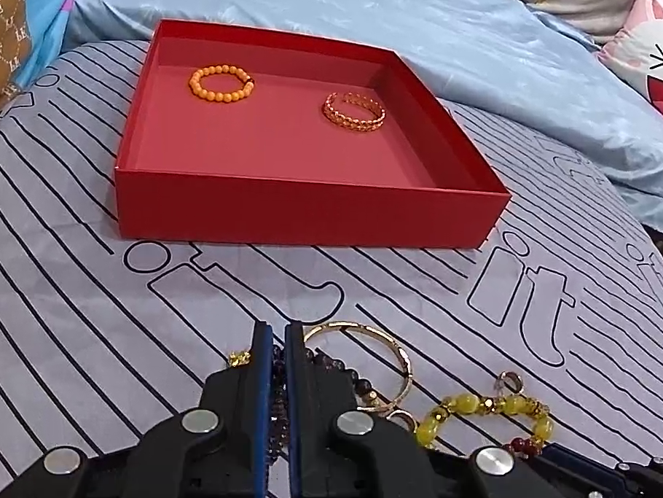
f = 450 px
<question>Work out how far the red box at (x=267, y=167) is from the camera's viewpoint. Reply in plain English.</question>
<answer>31.4 cm from the camera.</answer>
